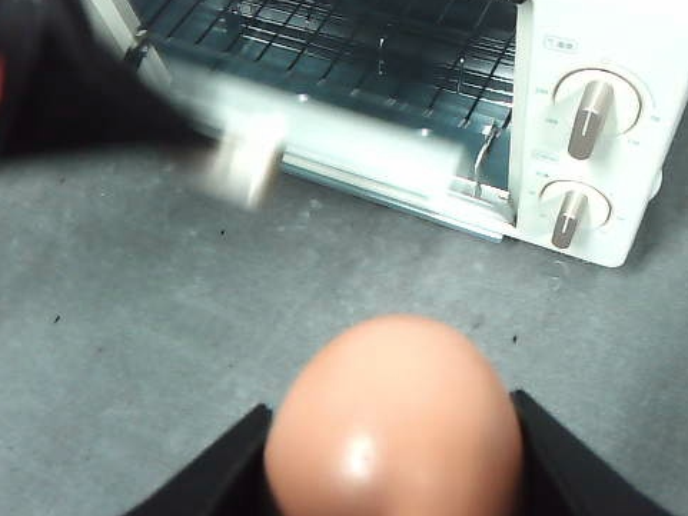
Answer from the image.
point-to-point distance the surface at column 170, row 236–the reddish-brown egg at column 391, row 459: 40.9 cm.
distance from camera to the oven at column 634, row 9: 22.7 cm.
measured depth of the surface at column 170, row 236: 47.0 cm.
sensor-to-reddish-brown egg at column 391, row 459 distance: 8.5 cm.
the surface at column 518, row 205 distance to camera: 36.0 cm.
